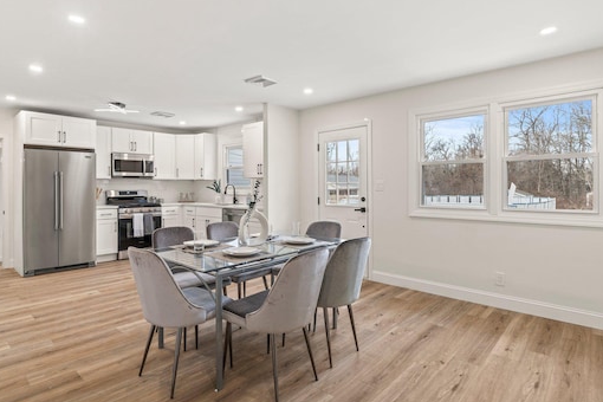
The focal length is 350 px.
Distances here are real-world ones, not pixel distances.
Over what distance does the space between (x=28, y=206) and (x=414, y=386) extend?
17.5 feet

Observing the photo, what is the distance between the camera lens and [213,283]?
10.2ft

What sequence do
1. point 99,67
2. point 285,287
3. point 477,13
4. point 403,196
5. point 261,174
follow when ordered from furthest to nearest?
point 261,174
point 403,196
point 99,67
point 477,13
point 285,287

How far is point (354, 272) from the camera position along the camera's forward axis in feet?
8.82

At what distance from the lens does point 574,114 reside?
3.43 metres

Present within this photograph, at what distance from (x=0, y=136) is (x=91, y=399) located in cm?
482

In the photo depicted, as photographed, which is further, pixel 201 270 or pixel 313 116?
pixel 313 116

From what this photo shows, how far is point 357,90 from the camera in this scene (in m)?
4.49

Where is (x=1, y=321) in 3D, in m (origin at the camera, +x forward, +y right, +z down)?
(3.34, -2.88, 1.15)

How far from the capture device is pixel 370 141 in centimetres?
474

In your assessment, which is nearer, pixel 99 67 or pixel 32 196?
pixel 99 67

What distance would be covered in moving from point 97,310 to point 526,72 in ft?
16.4

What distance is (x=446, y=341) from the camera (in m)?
3.03

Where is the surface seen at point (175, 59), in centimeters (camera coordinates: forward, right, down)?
(332, -122, -136)

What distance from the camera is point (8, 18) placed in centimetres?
242

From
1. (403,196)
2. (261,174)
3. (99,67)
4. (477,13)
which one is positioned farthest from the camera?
(261,174)

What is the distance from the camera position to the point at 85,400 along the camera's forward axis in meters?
2.16

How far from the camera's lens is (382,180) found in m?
4.66

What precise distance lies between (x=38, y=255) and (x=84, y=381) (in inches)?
137

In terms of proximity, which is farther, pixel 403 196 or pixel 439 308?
pixel 403 196

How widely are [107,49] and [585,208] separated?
4.59 meters

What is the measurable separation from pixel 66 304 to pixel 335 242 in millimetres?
3006

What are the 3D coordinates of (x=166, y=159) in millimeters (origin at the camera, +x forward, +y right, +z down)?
(6692, -2612, -812)
